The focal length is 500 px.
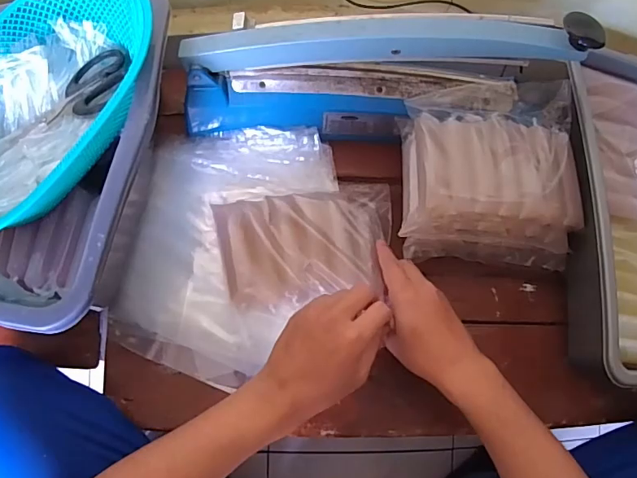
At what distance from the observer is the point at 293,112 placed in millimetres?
528

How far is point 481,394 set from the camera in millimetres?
395

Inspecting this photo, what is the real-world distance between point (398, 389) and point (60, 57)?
1.673ft

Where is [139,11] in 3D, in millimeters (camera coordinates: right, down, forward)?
(-157, -214, 403)

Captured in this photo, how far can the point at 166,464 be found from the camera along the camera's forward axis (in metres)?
0.334

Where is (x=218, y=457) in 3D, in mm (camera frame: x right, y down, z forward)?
(-77, 167, 352)

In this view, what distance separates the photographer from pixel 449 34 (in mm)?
428

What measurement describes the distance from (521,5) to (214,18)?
1.246ft

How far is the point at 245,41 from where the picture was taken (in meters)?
0.452

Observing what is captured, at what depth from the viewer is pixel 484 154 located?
47.4cm

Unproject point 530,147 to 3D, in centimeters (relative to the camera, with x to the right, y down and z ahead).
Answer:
(22.0, -10.1, 48.2)

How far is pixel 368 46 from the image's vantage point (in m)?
0.446

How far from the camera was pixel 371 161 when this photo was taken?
562mm

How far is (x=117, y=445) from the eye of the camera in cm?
39.0
